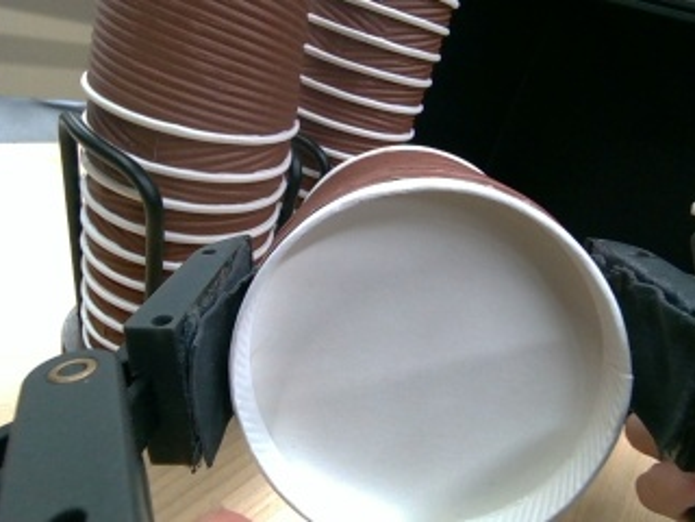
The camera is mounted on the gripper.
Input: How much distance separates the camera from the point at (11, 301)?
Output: Depth: 27 cm.
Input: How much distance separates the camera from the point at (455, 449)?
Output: Depth: 9 cm.
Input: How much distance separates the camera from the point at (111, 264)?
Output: Depth: 20 cm.
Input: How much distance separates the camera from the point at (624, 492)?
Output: Depth: 27 cm.
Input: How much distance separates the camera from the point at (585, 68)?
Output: Depth: 103 cm.
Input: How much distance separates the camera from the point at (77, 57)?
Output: Depth: 148 cm.
